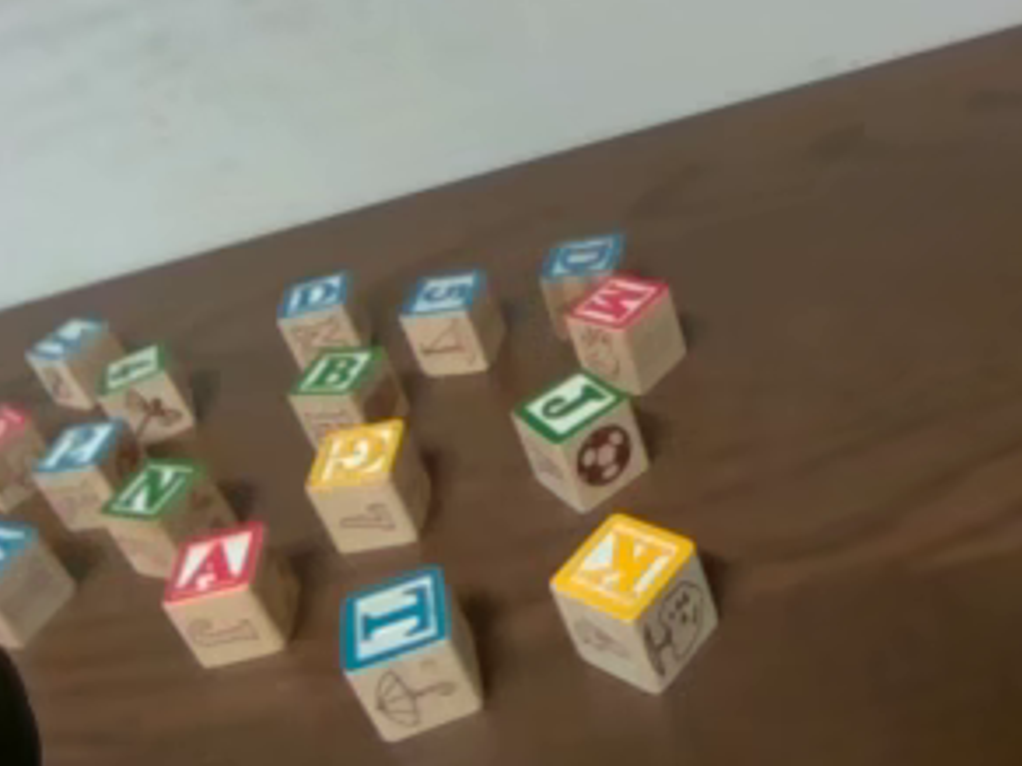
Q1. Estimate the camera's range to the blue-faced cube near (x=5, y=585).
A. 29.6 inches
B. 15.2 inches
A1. B.

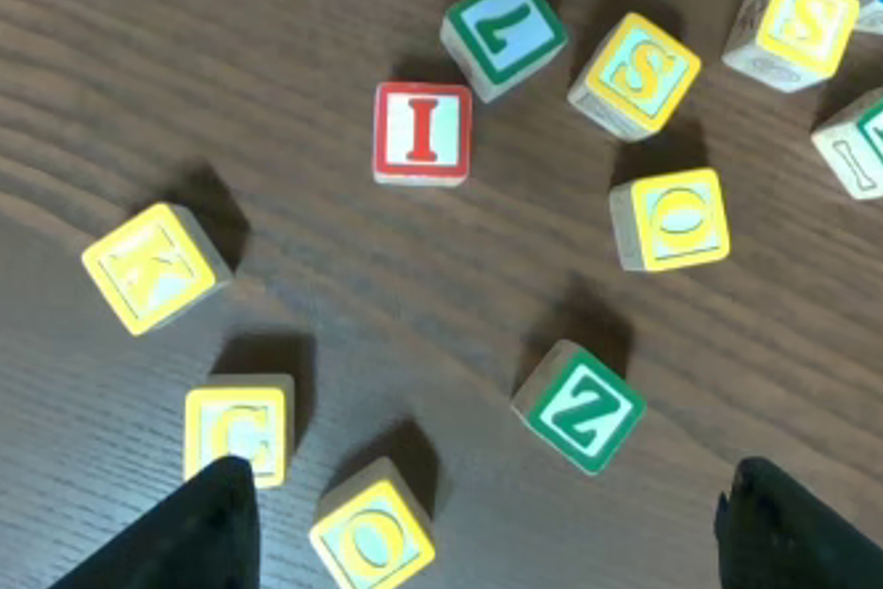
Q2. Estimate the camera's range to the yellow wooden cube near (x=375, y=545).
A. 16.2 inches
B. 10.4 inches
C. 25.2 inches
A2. B.

